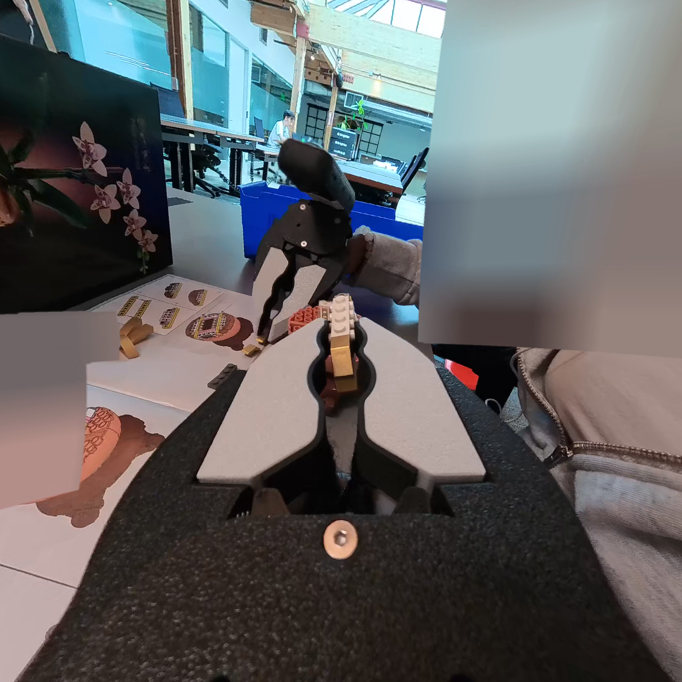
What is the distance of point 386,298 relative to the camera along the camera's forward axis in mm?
464

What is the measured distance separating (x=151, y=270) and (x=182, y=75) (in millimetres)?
4661

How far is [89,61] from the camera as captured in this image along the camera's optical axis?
11.554 ft

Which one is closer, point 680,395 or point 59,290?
point 680,395

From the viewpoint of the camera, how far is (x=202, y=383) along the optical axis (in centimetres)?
23.0

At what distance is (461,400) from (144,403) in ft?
0.69

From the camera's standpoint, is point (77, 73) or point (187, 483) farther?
point (77, 73)

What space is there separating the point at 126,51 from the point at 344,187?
5.75 m

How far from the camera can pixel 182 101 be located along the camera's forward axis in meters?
3.56

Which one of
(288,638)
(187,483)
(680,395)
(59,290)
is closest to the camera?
(288,638)

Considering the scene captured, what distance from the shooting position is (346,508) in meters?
0.17

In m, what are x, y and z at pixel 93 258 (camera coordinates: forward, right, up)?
(0.278, -0.240, 0.080)

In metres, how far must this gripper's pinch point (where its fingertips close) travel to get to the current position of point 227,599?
0.11

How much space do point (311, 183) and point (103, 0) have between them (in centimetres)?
589.9

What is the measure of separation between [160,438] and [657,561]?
292mm

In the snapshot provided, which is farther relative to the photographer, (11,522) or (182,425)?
(11,522)

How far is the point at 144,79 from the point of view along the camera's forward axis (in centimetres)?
389.1

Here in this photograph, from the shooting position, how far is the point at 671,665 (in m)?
0.15

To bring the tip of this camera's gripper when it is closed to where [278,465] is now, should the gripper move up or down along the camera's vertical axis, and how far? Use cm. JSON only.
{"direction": "down", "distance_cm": 3.8}

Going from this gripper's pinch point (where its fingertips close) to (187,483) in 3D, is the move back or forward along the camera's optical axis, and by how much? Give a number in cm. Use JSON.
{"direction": "back", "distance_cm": 8.1}

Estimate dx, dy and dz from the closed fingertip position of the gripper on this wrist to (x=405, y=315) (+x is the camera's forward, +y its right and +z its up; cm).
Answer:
(28.6, 9.7, 3.0)

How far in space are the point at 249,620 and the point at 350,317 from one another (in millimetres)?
103

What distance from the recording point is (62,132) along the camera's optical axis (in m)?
0.22

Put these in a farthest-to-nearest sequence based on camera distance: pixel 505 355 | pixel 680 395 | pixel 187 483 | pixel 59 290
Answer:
pixel 505 355
pixel 59 290
pixel 680 395
pixel 187 483

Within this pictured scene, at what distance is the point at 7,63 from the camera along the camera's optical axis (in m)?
0.18

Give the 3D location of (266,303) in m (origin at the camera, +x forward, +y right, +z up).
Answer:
(0.288, -0.074, 0.038)

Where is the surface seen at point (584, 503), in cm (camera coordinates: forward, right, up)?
(19.5, 16.6, -11.1)
